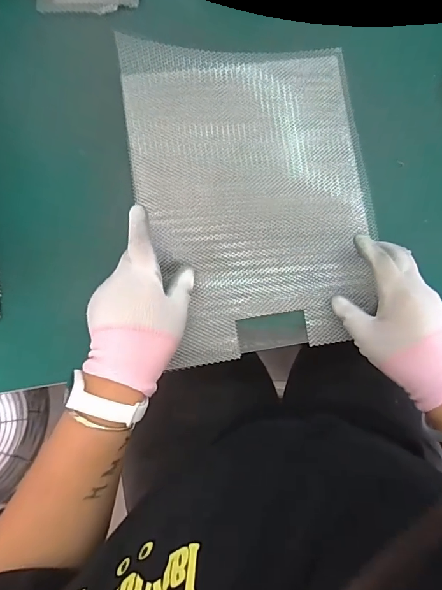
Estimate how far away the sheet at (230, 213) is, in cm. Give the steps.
Endpoints: (228, 52), (228, 361)
Actual size ≈ 33.5 cm
Apparent size = 361 − 52 = 309 px
Focal length ≈ 390 px
Depth = focal length × actual size ÷ apparent size = 390 × 33.5 ÷ 309 = 42.3 cm
